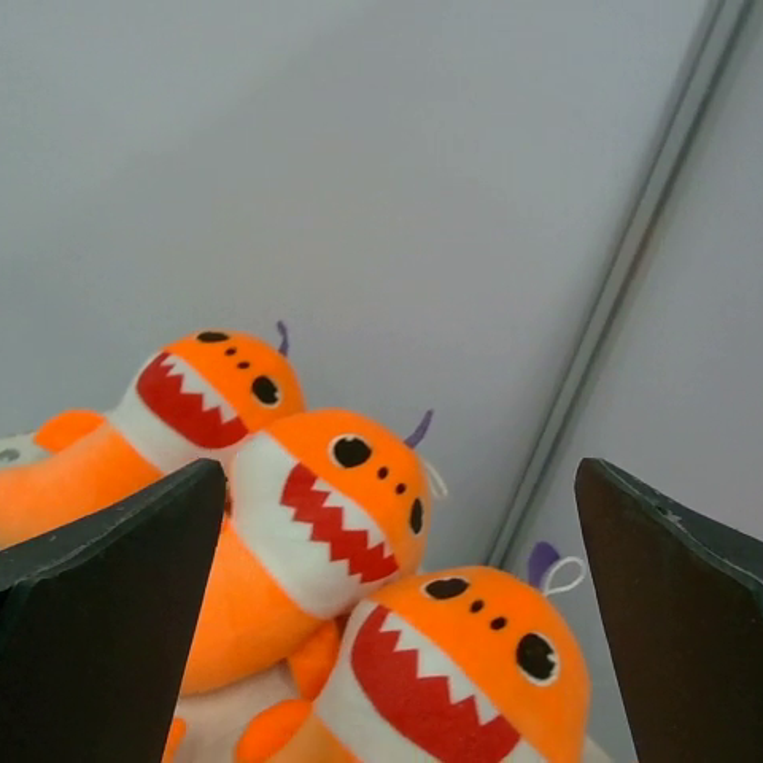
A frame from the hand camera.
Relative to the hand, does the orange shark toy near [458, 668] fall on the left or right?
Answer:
right
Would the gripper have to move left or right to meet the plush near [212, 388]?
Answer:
left
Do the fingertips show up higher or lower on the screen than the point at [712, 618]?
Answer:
higher
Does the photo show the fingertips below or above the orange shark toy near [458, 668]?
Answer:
above
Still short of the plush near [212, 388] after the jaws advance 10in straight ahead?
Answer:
no
